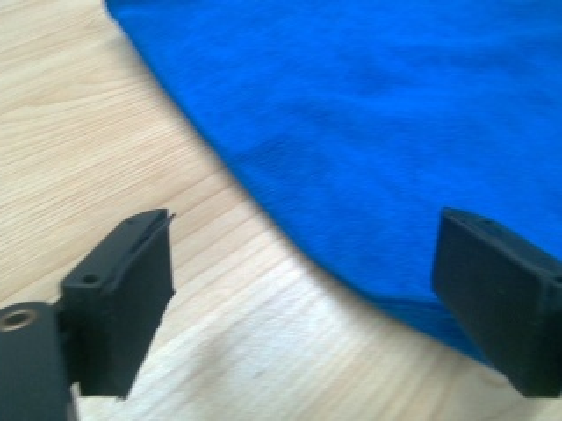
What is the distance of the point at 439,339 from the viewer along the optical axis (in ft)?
0.459

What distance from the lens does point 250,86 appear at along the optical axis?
0.682 feet

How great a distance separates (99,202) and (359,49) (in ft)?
0.553

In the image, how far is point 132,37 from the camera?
0.730ft

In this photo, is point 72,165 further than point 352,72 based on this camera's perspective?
No

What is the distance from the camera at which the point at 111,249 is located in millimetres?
75

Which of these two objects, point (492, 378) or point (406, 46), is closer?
point (492, 378)

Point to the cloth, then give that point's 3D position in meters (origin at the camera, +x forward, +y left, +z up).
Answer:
(418, 114), at (0.200, -0.071, 0.049)

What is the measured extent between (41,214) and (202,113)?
9.0 cm

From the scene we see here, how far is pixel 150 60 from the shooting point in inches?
8.43

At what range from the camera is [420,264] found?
155 mm

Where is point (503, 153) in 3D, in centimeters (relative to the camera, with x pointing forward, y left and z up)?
(18.8, -10.7, 2.8)

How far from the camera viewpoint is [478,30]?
24.6cm

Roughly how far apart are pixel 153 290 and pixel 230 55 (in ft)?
0.581

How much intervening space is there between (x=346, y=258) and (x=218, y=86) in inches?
4.65

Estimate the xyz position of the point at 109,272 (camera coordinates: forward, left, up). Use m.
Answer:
(0.068, 0.031, -0.011)

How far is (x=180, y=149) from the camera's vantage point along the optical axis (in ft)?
0.609

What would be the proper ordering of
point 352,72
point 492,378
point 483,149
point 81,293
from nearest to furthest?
point 81,293
point 492,378
point 483,149
point 352,72
